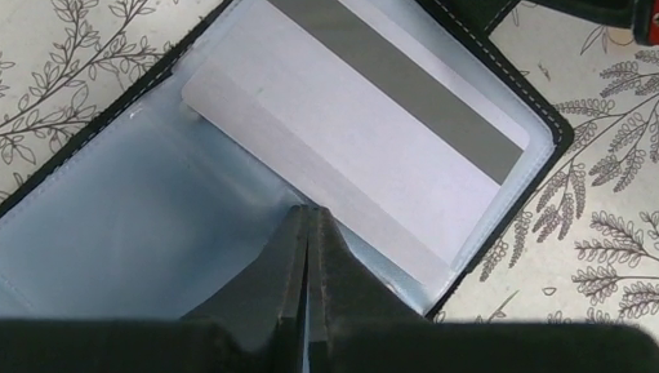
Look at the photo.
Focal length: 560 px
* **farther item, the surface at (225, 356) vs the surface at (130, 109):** surface at (130, 109)
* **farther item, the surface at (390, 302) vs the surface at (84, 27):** surface at (84, 27)
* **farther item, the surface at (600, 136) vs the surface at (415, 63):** surface at (600, 136)
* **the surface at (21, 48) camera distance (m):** 0.144
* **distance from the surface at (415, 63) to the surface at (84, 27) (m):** 0.092
